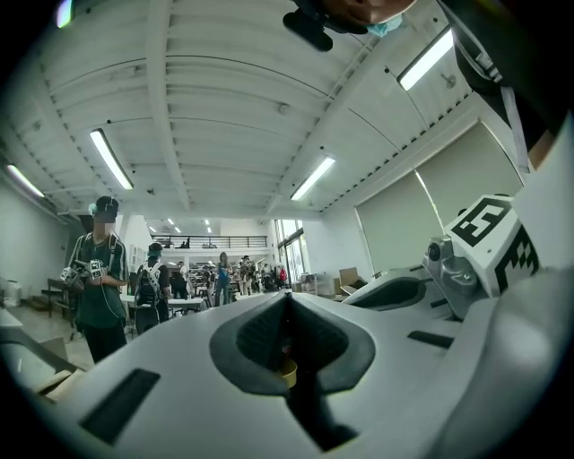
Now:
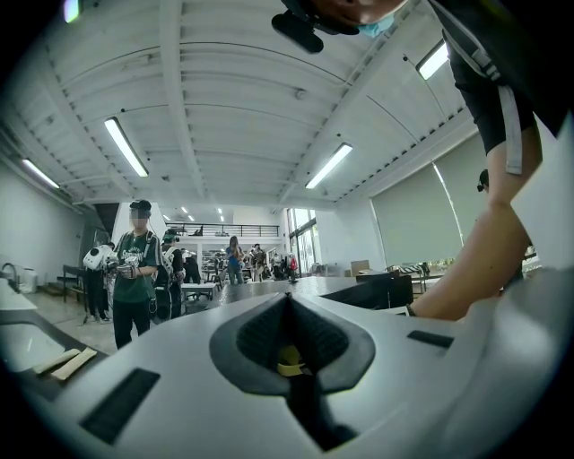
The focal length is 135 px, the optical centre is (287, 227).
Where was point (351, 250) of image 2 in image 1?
[338, 258]
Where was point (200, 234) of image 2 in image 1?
[187, 246]
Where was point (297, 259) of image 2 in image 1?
[286, 269]
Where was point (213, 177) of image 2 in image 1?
[199, 190]
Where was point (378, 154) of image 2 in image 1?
[361, 164]
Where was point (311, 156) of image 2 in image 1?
[295, 168]
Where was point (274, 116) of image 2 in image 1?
[258, 130]
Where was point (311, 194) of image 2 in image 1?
[297, 204]
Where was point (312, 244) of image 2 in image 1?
[300, 253]
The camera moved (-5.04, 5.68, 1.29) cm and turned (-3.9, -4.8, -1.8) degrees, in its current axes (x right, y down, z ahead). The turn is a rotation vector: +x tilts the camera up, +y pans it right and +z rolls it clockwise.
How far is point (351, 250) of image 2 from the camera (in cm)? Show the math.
Match in image 1: (338, 258)
Lens distortion: small
With the camera's turn undone = (338, 258) rotated by (3.9, 4.8, 1.8) degrees = (350, 251)
Parallax in x = 350 − 351 = -1 px, too small to triangulate
Estimated depth ≈ 416.3 cm
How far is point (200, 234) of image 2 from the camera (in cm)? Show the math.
Match in image 1: (187, 246)
Lens distortion: too large to triangulate
Estimated depth ≈ 493.3 cm
